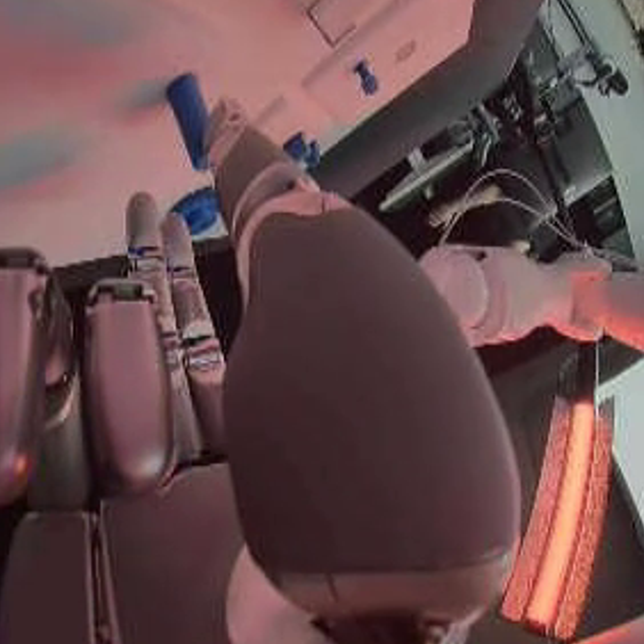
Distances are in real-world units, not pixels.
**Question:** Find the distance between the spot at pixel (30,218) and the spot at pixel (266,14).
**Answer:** 0.174 m

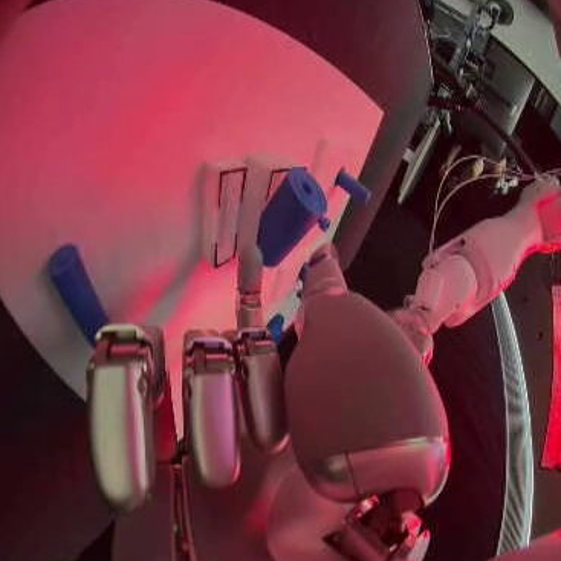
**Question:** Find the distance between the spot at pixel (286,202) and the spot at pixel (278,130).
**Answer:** 0.045 m

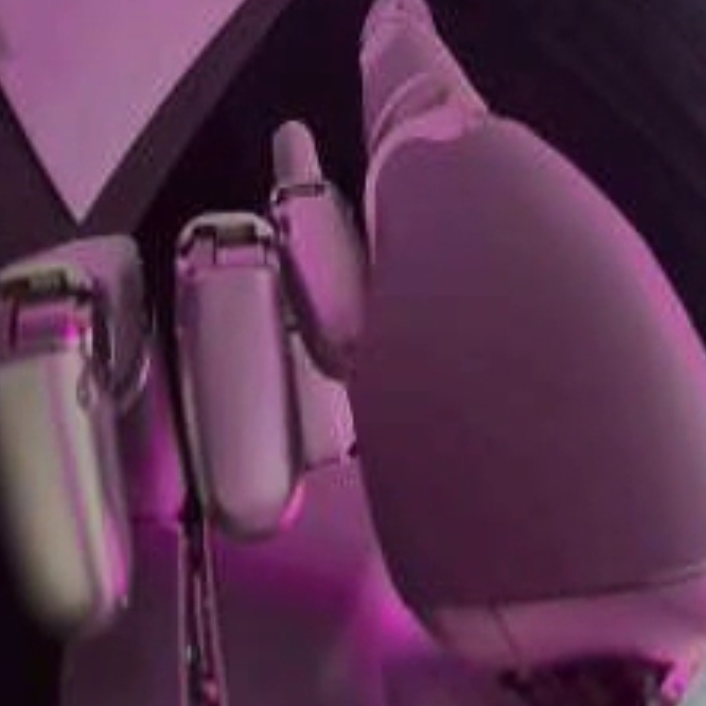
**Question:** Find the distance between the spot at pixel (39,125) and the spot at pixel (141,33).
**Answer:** 0.067 m

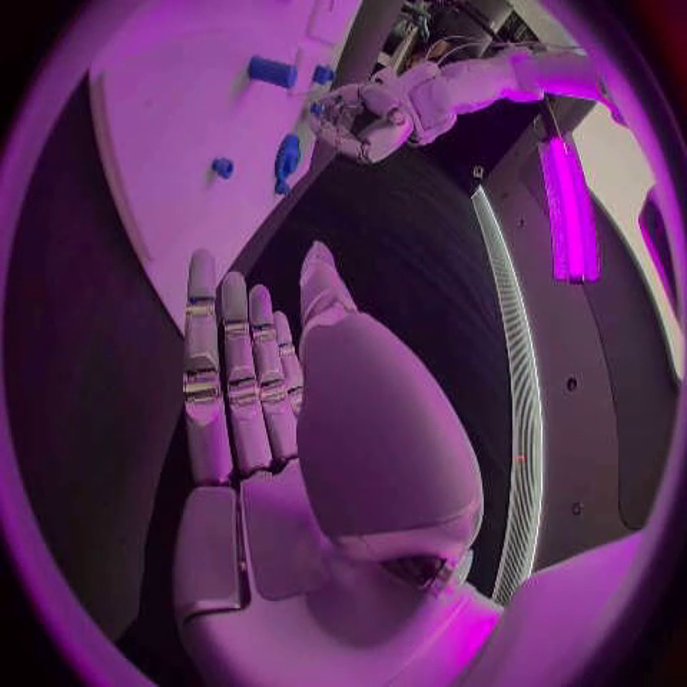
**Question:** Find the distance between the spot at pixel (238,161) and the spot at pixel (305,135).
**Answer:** 0.208 m

